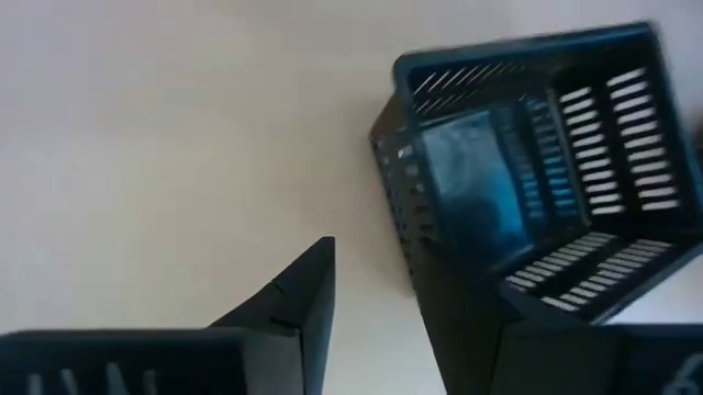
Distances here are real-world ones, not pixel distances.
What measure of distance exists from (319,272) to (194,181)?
7.3 cm

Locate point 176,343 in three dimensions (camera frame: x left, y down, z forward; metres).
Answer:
(0.017, 0.014, 0.034)

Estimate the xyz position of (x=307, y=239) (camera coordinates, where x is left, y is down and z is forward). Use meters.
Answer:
(0.018, 0.015, 0.142)

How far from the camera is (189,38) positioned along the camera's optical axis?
0.134m

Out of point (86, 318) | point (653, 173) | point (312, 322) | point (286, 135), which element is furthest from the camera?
point (653, 173)

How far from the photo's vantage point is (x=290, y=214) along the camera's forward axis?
0.141 m

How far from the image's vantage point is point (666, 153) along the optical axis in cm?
17.2

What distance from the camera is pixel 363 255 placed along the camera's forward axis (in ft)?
0.493

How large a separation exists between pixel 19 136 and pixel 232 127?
6.4cm

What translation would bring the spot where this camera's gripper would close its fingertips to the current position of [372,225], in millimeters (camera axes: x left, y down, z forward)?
(2, -8, 44)

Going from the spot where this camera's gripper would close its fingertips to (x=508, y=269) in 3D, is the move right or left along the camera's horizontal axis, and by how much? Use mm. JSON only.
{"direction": "right", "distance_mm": 68}

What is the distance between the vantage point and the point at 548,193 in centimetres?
19.8

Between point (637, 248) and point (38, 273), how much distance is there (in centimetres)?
24.5

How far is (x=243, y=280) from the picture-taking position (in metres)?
0.131

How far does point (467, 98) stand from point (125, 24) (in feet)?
0.454

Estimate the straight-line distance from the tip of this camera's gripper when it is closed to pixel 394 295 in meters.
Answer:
0.050

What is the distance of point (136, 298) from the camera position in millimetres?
118

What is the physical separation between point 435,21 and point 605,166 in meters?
0.121

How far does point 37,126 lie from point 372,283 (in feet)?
0.423

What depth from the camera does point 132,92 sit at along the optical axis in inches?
4.91

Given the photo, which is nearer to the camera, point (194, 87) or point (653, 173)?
point (194, 87)

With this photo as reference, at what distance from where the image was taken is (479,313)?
0.225ft

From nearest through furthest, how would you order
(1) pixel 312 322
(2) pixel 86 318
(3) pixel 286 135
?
(1) pixel 312 322 → (2) pixel 86 318 → (3) pixel 286 135

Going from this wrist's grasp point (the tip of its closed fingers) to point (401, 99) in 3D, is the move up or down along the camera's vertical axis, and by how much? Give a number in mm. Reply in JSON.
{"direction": "up", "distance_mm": 50}

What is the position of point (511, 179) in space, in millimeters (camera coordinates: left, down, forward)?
(-85, -11, 191)

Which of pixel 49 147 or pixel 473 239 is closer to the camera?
pixel 49 147

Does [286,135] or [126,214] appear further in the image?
[286,135]
